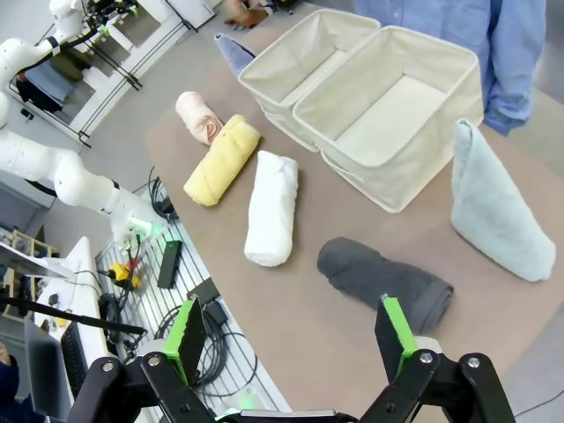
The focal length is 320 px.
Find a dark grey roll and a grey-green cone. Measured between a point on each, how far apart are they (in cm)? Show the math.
Dark grey roll: at (384, 282), depth ≈ 41.4 cm
Grey-green cone: at (494, 206), depth ≈ 33.8 cm
Gap across the image ≈ 16.1 cm
Depth gap = 41.4 - 33.8 = 7.6 cm
Total distance = √(gap across the image² + depth gap²) = √(16.1² + 7.6²) = 17.8 cm
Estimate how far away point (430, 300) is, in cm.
37.3
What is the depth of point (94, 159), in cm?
342.4
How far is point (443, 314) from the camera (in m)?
0.395
